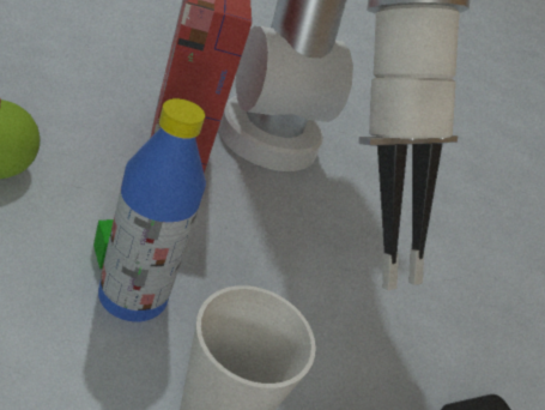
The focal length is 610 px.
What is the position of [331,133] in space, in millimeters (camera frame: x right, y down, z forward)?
(85, -103, 878)

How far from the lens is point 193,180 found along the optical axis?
1.460ft

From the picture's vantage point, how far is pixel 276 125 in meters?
0.745

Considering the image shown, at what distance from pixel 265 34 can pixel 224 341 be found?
0.372 m

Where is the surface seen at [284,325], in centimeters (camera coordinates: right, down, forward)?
(0.9, 8.8, 44.8)

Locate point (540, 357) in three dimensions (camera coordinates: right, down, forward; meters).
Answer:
(0.283, 0.161, 0.651)

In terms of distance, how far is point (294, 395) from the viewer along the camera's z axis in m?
0.515

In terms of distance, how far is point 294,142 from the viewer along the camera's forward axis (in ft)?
2.486

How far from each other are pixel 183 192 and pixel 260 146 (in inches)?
11.92

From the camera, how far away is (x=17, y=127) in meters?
0.560

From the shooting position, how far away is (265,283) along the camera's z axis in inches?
23.77

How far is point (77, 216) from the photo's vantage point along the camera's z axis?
1.938 feet

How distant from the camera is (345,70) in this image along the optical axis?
0.718m

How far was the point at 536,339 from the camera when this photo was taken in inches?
26.43

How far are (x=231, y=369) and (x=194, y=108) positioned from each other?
20.6 cm
